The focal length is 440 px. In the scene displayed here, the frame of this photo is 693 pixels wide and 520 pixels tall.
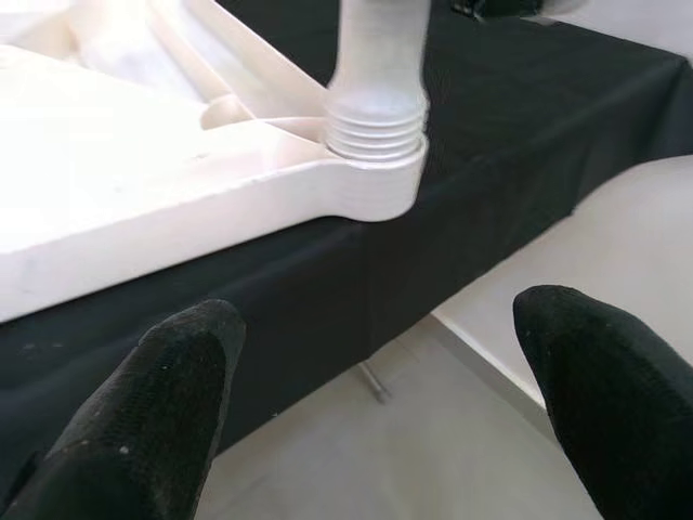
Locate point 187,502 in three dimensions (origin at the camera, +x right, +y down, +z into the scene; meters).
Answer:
(-0.025, 0.038, 0.069)

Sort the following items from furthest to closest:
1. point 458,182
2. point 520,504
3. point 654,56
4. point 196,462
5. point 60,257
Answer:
point 520,504 > point 654,56 > point 458,182 > point 60,257 > point 196,462

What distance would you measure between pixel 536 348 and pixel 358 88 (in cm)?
16.5

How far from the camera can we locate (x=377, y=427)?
89.3 centimetres

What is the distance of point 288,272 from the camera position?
0.239m

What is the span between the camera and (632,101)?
0.417 m

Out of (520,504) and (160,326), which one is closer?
(160,326)

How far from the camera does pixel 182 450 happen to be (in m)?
0.068

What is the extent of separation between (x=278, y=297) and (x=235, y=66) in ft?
0.786

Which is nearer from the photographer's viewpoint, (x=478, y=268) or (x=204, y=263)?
(x=204, y=263)

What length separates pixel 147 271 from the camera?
0.724ft

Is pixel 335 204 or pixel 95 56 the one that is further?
pixel 95 56

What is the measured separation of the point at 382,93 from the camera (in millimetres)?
215

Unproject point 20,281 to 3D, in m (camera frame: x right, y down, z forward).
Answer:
(-0.143, 0.010, 0.191)

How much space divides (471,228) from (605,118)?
0.192 m

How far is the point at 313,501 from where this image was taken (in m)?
0.813

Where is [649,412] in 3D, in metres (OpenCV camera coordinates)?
(0.043, 0.022, 0.062)

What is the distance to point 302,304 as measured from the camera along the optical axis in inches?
9.78

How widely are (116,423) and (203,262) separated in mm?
181

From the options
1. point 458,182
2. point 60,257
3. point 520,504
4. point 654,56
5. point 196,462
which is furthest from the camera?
point 520,504

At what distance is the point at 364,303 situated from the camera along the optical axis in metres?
0.284

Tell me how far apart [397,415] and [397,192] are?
0.755m

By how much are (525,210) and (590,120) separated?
0.354ft
